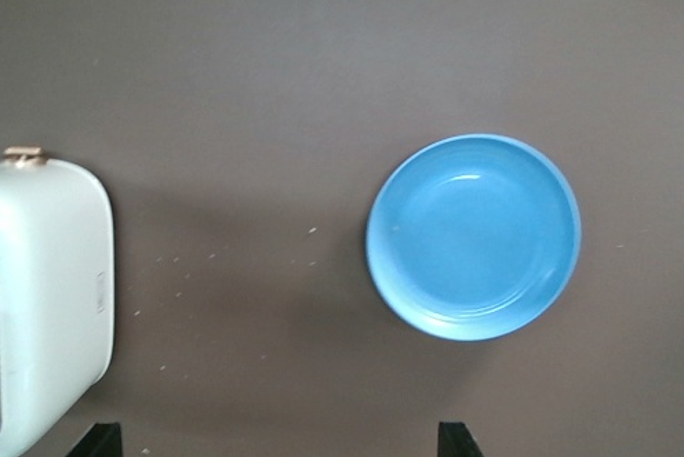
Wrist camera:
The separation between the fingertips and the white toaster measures 31 centimeters.
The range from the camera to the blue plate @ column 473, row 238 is 52 centimeters.
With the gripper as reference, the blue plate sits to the right.
